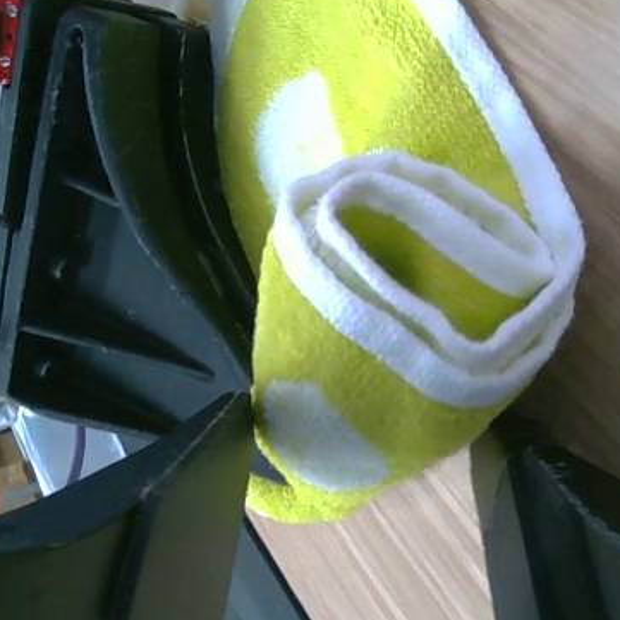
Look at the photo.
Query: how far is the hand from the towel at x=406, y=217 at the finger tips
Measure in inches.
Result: Around 2.2 in, I'd say.
